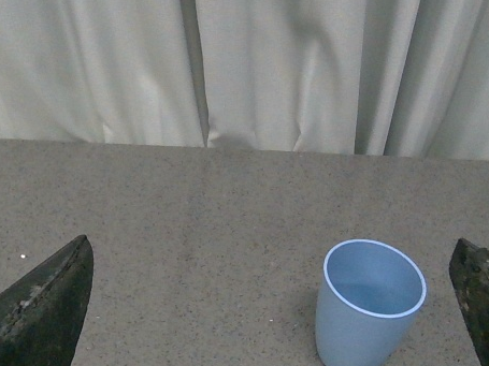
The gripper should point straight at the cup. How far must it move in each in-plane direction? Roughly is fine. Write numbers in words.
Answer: Right by twelve centimetres, then down by twenty-one centimetres
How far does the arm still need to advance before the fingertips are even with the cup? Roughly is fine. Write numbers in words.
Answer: Nineteen centimetres
